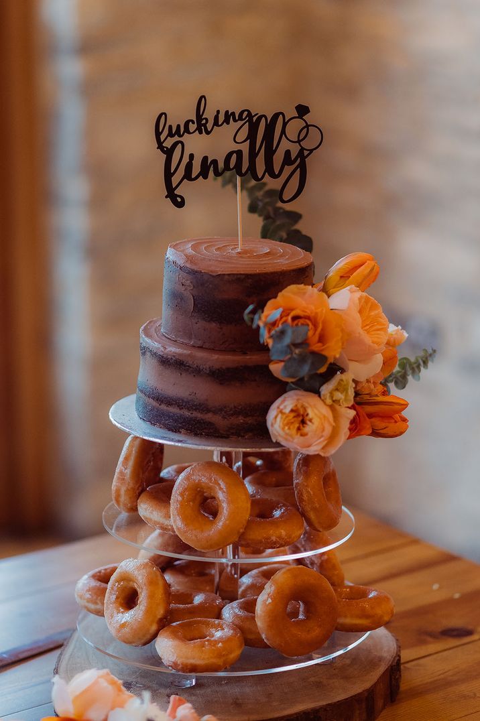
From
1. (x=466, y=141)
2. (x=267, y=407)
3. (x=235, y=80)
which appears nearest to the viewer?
(x=267, y=407)

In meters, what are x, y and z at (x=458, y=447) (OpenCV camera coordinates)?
(0.51, 0.21, 2.08)

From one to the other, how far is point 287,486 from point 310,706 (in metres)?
0.30

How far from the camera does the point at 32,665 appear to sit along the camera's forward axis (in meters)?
1.27

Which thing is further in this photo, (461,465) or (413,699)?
(461,465)

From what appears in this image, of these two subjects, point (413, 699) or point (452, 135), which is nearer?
point (413, 699)

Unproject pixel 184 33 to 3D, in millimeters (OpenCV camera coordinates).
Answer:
(-141, -821, 2225)

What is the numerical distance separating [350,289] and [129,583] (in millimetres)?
481

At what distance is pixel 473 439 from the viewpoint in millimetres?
2037

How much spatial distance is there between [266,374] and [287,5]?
159 cm

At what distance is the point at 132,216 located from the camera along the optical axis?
2.26 metres

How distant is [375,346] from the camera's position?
1.08 metres

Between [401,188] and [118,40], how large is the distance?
0.77m

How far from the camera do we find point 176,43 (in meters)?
2.22

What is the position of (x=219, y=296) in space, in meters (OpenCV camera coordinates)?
(-0.03, -0.08, 1.09)

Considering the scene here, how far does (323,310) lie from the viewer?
103cm

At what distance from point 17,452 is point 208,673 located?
1.49m

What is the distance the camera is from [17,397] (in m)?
2.40

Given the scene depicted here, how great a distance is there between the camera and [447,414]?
6.88 feet

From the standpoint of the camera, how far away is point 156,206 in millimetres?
2287

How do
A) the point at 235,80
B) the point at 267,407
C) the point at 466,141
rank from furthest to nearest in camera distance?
the point at 235,80
the point at 466,141
the point at 267,407

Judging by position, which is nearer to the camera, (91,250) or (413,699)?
(413,699)

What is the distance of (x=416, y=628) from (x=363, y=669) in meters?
0.23
